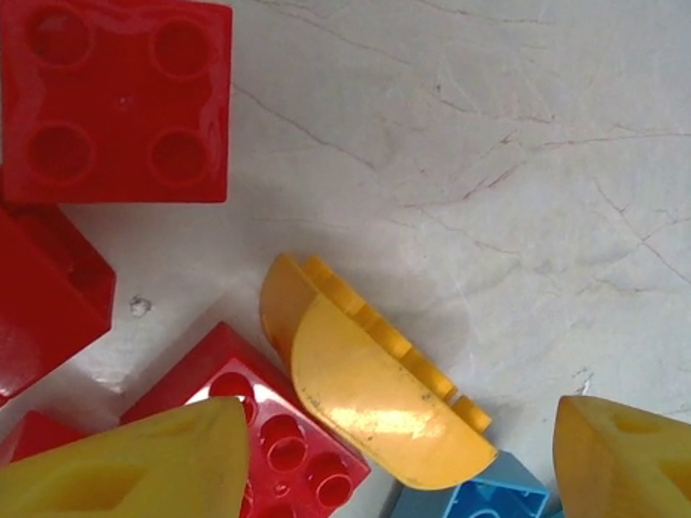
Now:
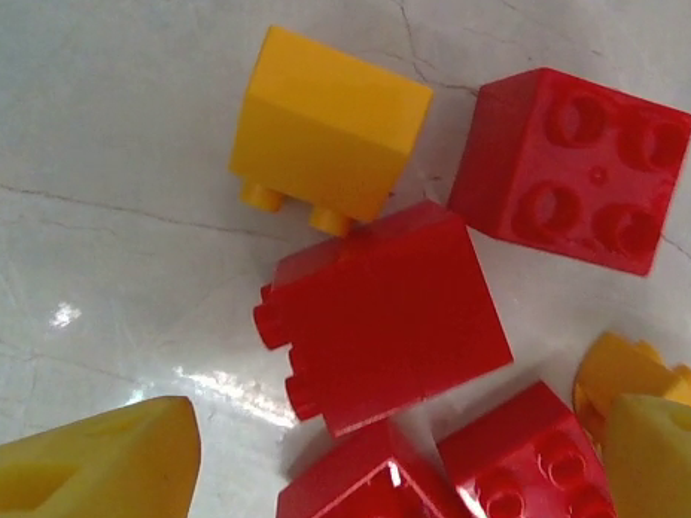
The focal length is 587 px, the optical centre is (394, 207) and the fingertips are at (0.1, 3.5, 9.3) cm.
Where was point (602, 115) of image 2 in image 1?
[83, 23]
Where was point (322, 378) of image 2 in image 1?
out of view
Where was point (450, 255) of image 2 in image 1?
out of view
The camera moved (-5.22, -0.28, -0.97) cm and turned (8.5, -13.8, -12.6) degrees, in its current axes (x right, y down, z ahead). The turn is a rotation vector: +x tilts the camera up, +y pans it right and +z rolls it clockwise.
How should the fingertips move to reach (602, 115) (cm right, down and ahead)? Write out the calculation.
In image 1: (83, 23)
Lens distortion: small
Without the rotation = (83, 23) rotated by (-8.5, 13.8, 12.6) degrees = (285, 85)
Parallax in x = 285 - 602 = -317 px
Pixels from centre = 285 - 394 = -109 px
Depth = (focal length * move right - pixels from centre * move ahead) / parallax = (587 * (-5.22) - (-109) * (-0.97)) / (-317) = (-3064.14 - 105.73) / (-317) = -3169.87 / (-317) = 10.0 cm
Right of the camera = (x - centre x) * depth / focal length = (602 - 394) * 10.0 / 587 = 3.5 cm
Down from the camera = (y - centre y) * depth / focal length = (115 - 207) * 10.0 / 587 = -1.6 cm
From the fingertips = (right, down, depth) - fingertips = (3.5, -1.6, 10.0) - (0.1, 3.5, 9.3) = (3.4, -5.1, 0.7) cm
If I closed now, would that point be between the fingertips? no
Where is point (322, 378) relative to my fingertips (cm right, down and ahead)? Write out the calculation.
In image 1: out of view, so can't triangulate
Depth by eye ~ 11.1 cm
Right of the camera = (x - centre x) * depth / focal length = (322 - 394) * 11.1 / 587 = -1.4 cm
Down from the camera = (y - centre y) * depth / focal length = (378 - 207) * 11.1 / 587 = 3.2 cm
From the fingertips = (right, down, depth) - fingertips = (-1.4, 3.2, 11.1) - (0.1, 3.5, 9.3) = (-1.5, -0.3, 1.8) cm
If I closed now, would that point be between the fingertips? no
